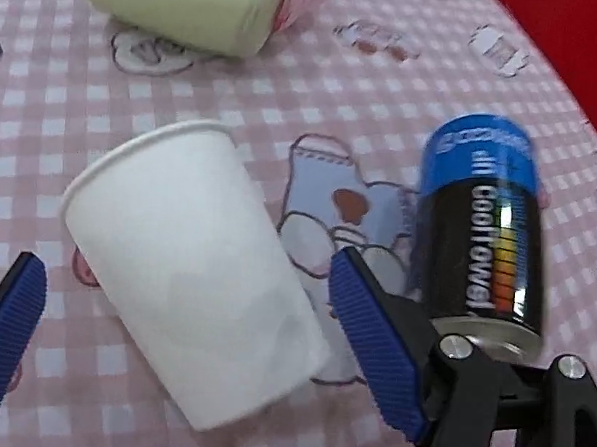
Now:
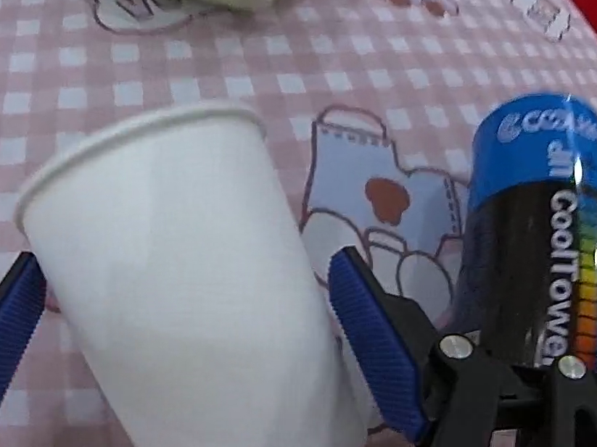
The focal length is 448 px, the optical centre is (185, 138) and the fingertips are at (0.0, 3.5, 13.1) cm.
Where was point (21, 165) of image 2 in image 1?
[59, 175]
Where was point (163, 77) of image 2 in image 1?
[171, 110]
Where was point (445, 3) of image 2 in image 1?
[407, 49]
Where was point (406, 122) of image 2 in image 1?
[368, 146]
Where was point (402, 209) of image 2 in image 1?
[363, 213]
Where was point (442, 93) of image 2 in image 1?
[400, 123]
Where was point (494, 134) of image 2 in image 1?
[434, 148]
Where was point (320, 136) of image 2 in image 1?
[296, 157]
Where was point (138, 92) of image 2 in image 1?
[151, 121]
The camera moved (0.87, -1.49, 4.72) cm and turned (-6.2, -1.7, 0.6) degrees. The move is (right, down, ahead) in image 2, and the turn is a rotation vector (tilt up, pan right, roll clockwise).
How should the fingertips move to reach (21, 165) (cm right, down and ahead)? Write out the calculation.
In image 1: (59, 175)
Lens distortion: small
With the camera's turn undone = (59, 175) rotated by (6.2, 1.7, -0.6) degrees = (74, 128)
Shift in x = 74 - 21 = 53 px
Pixels from centre = 74 - 185 = -111 px
Depth = (focal length * move right - pixels from centre * move ahead) / shift = (448 * 0.87 - (-111) * 4.72) / 53 = (389.76 - (-523.92)) / 53 = 913.68 / 53 = 17.2 cm
Right of the camera: about -6.6 cm
Down from the camera: about 1.1 cm
Offset = (right, down, depth) - fingertips = (-6.6, 1.1, 17.2) - (0.0, 3.5, 13.1) = (-6.6, -2.4, 4.1) cm
Between the fingers? no
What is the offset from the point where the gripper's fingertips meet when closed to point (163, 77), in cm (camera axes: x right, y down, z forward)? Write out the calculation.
In image 1: (171, 110)
Lens distortion: small
With the camera's turn undone = (171, 110) rotated by (6.2, 1.7, -0.6) degrees = (184, 61)
Shift in x = 184 - 163 = 21 px
Pixels from centre = 184 - 185 = -1 px
Depth = (focal length * move right - pixels from centre * move ahead) / shift = (448 * 0.87 - (-1) * 4.72) / 21 = (389.76 - (-4.72)) / 21 = 394.48 / 21 = 18.8 cm
Right of the camera = (x - centre x) * depth / focal length = (163 - 185) * 18.8 / 448 = -0.9 cm
Down from the camera = (y - centre y) * depth / focal length = (77 - 138) * 18.8 / 448 = -2.6 cm
Offset = (right, down, depth) - fingertips = (-0.9, -2.6, 18.8) - (0.0, 3.5, 13.1) = (-0.9, -6.1, 5.7) cm
Between the fingers? no
